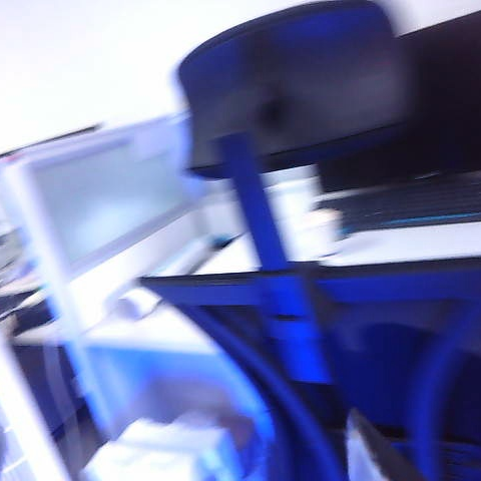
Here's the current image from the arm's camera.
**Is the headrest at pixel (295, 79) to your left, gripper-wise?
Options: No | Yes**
No

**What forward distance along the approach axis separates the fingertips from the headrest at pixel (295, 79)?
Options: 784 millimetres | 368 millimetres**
368 millimetres

